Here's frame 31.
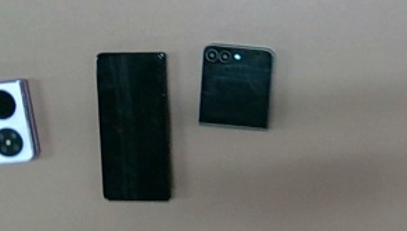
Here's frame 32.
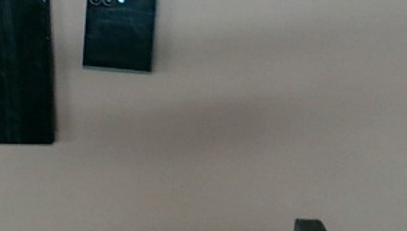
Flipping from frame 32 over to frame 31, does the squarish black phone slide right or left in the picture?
Right
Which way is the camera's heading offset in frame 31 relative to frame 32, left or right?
Left
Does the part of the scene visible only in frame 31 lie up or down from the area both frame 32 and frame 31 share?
Up
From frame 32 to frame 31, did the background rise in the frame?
No
